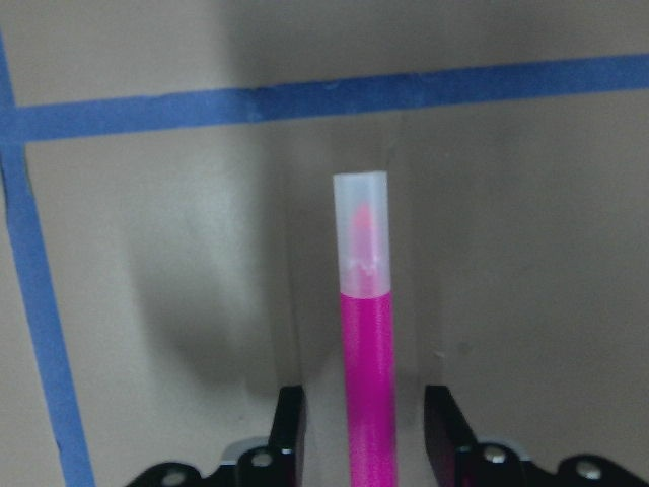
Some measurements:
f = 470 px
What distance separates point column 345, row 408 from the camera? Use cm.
About 15.8 cm

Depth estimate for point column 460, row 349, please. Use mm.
About 155 mm

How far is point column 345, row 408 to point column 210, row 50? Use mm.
About 119 mm

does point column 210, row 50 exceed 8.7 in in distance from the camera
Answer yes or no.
No

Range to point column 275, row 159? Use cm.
About 14.0 cm

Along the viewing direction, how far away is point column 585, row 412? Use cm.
About 16.2 cm

